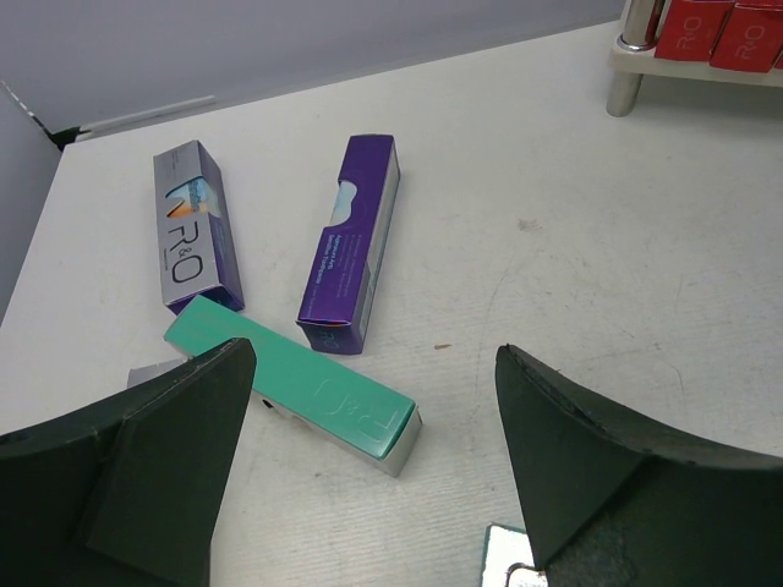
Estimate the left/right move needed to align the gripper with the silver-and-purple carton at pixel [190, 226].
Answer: 16.6 centimeters left.
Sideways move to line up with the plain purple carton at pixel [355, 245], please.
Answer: 2.2 centimeters left.
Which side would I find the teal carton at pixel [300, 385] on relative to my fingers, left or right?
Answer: Left.
